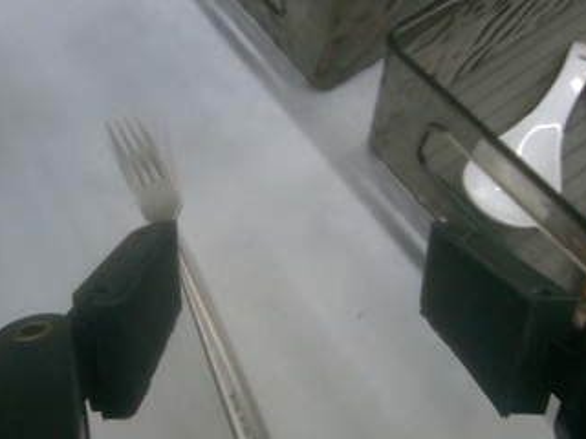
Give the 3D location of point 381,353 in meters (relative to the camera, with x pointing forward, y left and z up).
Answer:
(0.186, -0.041, -0.062)

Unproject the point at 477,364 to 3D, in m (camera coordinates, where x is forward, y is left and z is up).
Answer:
(0.081, -0.036, -0.029)

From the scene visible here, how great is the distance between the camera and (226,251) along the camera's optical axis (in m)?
0.21

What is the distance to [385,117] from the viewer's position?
18.9 centimetres

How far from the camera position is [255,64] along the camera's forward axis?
249 millimetres

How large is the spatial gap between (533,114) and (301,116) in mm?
119

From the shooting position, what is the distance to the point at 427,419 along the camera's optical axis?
176 mm

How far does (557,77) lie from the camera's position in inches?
8.52

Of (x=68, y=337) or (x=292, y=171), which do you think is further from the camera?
(x=292, y=171)

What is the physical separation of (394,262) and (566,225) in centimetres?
8.3

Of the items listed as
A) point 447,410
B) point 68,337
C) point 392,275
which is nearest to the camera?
point 68,337

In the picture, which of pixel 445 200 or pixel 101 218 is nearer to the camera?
pixel 445 200

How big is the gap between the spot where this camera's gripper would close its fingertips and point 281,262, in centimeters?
9.2

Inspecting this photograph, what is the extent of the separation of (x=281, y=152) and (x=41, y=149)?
14.8 cm

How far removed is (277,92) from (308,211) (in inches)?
3.14

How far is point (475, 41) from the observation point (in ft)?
0.68

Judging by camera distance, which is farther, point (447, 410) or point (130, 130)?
point (130, 130)

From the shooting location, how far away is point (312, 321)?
0.632 feet

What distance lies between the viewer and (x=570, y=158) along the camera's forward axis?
0.705 ft

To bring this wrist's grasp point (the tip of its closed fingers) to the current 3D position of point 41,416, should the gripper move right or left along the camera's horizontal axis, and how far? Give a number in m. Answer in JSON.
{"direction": "left", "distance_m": 0.032}

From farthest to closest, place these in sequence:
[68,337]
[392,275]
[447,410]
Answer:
[392,275] → [447,410] → [68,337]

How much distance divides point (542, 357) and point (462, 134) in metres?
0.09

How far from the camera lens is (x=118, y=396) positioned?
0.07m

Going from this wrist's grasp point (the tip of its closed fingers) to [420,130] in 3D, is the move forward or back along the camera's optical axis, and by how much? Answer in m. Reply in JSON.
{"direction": "forward", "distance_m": 0.056}

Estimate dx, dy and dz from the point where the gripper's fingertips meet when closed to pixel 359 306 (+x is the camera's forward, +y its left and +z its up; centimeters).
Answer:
(8.1, -3.1, -3.5)

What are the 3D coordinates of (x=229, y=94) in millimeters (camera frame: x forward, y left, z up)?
(242, 39, 77)
